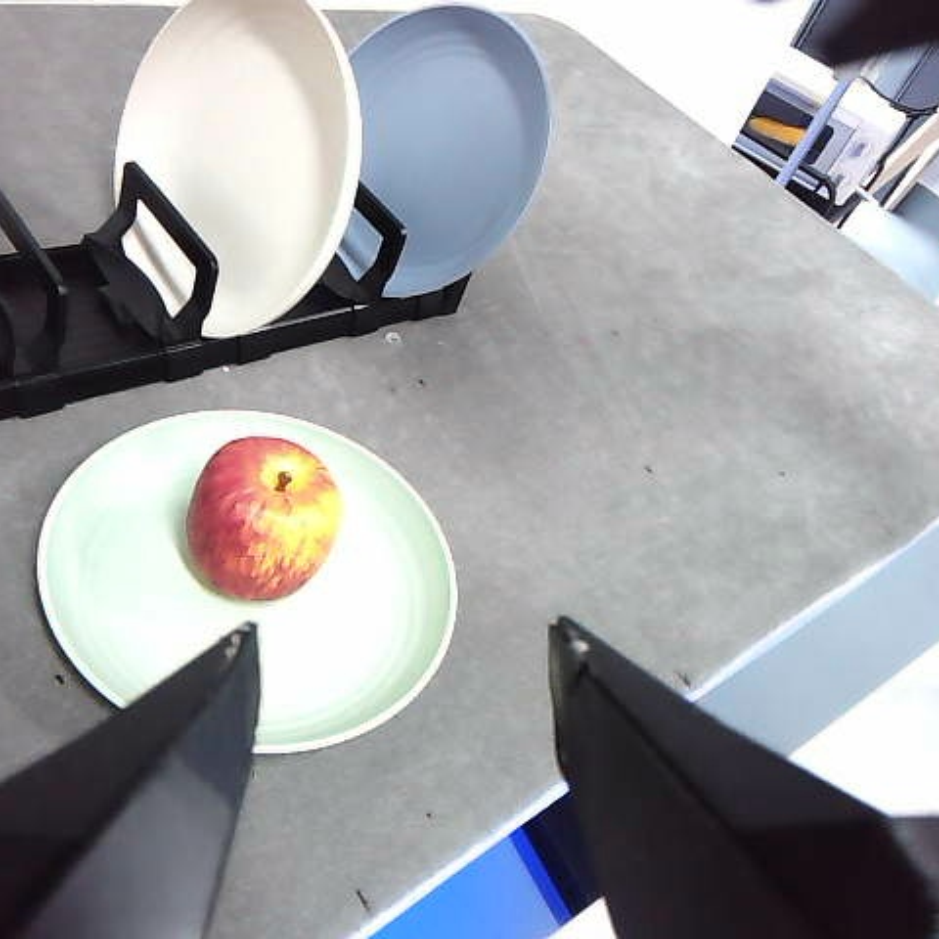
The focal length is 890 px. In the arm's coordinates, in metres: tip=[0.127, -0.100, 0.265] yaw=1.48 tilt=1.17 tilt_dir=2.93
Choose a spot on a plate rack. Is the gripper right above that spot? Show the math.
Plate rack: at (61, 323)
Spot straight below the gripper: below the picture
Error right in the picture ≈ -0.126 m
Error up in the picture ≈ 0.301 m
Picture right, in the arm's axes = (cos(yaw), sin(yaw)) = (cos(1.48), sin(1.48)) = (0.091, 0.996)
Picture up, in the arm's axes = (-sin(yaw), cos(yaw)) = (-0.996, 0.091)
Move = error right × picture right + error up × picture up = -0.126 × (0.091, 0.996) + 0.301 × (-0.996, 0.091) = (-0.311, -0.098) m
Target = tip + move = (0.127, -0.100) + (-0.311, -0.098) = (-0.184, -0.198) m
Length of the move = √((-0.311)² + (-0.098)²) = 0.326 m
Lined up (within 0.02 m)? 0.326 ≥ 0.02, so no
